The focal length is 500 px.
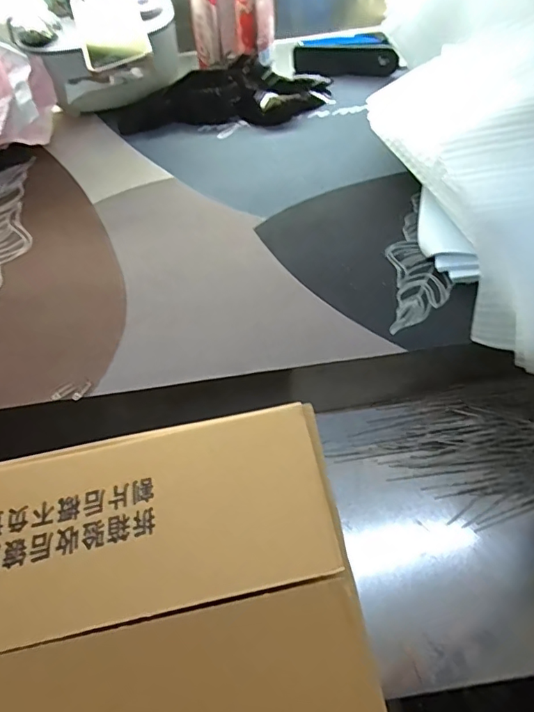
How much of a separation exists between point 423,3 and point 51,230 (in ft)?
1.905

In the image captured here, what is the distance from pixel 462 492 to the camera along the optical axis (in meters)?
0.565

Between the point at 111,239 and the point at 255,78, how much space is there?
0.328 m

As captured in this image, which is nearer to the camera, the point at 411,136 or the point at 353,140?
the point at 411,136

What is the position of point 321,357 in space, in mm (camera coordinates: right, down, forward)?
(54, 1, 492)

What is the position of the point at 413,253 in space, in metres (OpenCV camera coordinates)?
(0.164, -0.115, 0.552)

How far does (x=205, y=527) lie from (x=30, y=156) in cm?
53.1

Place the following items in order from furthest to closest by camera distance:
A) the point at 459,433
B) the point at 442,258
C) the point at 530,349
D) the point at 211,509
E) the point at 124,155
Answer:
1. the point at 124,155
2. the point at 459,433
3. the point at 442,258
4. the point at 530,349
5. the point at 211,509

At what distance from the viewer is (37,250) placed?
0.587m

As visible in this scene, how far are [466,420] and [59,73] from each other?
67.7cm

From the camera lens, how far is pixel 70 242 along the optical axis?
0.582 metres

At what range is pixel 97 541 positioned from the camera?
1.354 feet

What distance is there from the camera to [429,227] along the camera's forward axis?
55.7cm

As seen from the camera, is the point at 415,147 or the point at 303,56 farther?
the point at 303,56

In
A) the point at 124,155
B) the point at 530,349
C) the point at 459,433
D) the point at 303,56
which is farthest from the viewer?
the point at 303,56

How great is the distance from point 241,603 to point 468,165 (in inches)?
17.93

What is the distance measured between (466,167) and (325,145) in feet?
0.749

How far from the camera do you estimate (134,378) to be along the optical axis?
493mm

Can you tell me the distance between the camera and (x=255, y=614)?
0.361m

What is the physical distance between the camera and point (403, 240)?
0.562m

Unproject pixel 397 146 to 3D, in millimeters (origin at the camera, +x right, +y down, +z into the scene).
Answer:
(148, -239, 562)

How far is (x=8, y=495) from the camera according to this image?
1.451 ft

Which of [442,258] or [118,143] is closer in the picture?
[442,258]
